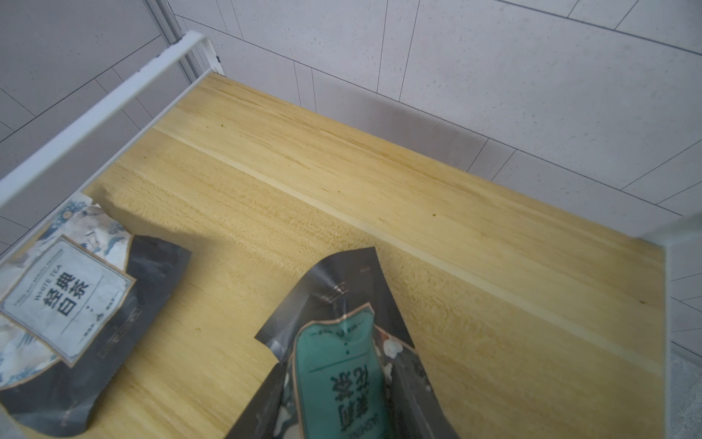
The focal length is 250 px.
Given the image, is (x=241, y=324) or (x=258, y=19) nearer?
(x=241, y=324)

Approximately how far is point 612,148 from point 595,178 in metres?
0.042

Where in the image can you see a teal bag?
(339, 365)

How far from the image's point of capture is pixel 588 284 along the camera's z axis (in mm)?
112

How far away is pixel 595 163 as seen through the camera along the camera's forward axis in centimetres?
28.6

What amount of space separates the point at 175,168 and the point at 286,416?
5.54 inches

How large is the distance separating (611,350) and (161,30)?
0.763 meters

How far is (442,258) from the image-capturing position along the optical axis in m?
0.120

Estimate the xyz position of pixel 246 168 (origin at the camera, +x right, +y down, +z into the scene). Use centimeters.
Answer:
(-5.5, -3.5, 14.5)

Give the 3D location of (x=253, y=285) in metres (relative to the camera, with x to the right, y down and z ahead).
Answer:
(-0.041, 0.023, 0.116)

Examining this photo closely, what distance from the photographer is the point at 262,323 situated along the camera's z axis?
10.9 centimetres

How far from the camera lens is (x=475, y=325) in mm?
107

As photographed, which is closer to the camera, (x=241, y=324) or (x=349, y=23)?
(x=241, y=324)

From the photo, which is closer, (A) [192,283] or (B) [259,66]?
(A) [192,283]

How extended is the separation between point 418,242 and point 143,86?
0.174 meters

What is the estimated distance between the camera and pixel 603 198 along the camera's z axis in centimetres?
30.9

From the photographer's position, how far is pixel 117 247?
0.376 ft

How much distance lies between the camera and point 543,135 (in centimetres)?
29.4
